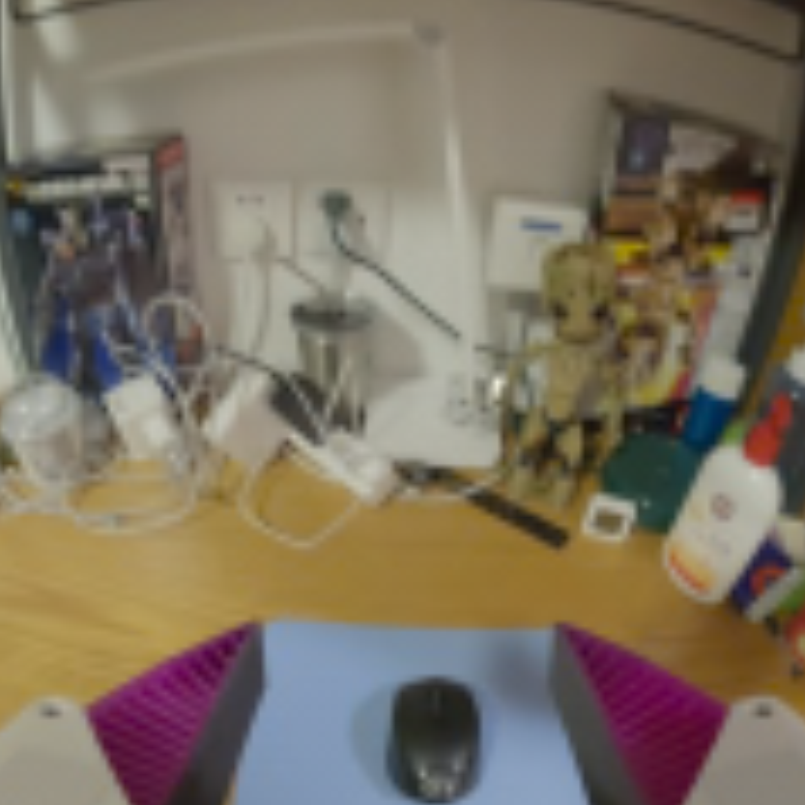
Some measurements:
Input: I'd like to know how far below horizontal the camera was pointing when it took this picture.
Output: approximately 36°
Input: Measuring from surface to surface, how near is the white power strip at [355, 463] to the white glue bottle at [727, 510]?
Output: approximately 0.251 m
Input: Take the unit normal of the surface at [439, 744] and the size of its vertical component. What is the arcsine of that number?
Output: approximately 86°
